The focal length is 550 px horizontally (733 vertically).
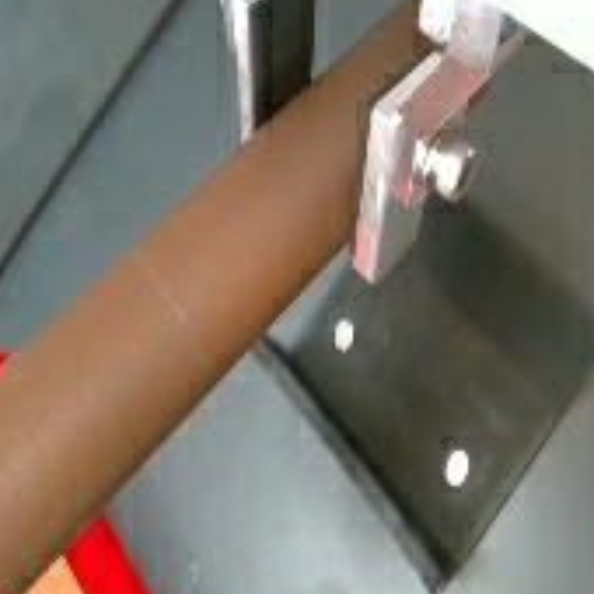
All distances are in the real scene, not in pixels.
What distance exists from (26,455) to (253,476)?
0.204 m

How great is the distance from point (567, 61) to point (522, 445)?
0.512ft

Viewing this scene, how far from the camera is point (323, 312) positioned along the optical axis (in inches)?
11.94

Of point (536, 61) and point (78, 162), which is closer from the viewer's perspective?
point (536, 61)

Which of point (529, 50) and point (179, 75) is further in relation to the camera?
point (179, 75)

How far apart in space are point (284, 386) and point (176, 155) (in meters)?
0.179

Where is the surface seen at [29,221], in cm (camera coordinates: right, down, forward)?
(-20.0, -4.2, 40.6)

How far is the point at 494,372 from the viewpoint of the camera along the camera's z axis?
266 mm

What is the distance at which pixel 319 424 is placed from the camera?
0.239 metres

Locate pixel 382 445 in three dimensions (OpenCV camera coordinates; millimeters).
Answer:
(43, 56, 277)

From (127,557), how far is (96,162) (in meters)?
0.208

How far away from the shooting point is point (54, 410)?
11.3 centimetres

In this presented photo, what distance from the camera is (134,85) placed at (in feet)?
1.303

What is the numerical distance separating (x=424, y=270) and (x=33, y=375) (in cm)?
21.2

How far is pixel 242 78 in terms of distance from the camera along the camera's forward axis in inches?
5.91

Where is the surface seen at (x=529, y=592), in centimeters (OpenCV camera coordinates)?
(10.6, 10.1, 24.8)

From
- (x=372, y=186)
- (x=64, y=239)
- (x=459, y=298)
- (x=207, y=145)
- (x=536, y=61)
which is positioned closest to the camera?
(x=372, y=186)

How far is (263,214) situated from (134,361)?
4.1 cm

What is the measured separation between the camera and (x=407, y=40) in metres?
0.164

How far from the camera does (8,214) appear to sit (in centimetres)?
39.4

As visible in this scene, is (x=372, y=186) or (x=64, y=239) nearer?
(x=372, y=186)

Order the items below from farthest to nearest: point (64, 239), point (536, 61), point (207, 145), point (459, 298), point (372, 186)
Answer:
point (64, 239) > point (207, 145) > point (536, 61) > point (459, 298) > point (372, 186)

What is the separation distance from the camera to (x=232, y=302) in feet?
0.434
